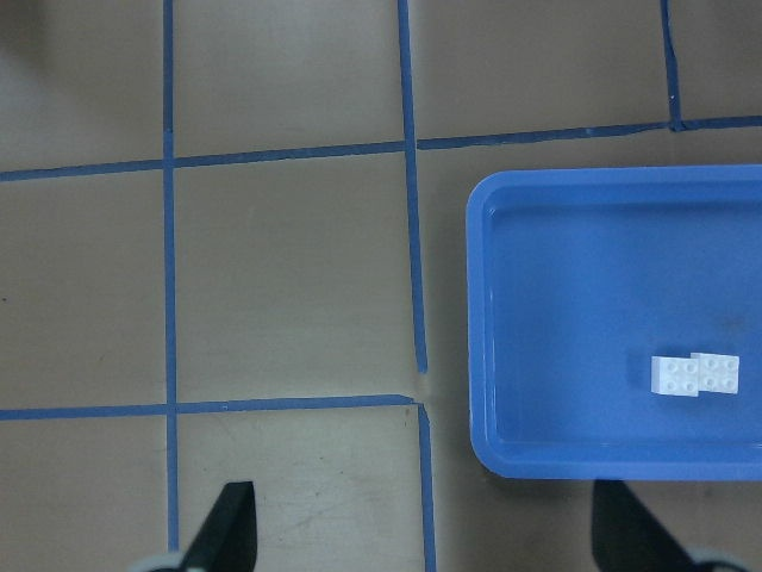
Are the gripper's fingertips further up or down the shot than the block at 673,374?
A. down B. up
A
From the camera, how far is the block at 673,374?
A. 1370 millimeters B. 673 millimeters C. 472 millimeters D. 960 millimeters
C
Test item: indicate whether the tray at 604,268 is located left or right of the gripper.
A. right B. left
A
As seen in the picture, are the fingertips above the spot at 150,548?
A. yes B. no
A
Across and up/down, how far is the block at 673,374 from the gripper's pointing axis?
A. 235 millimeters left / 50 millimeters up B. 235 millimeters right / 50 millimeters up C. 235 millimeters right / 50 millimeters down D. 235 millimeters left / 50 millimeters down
C
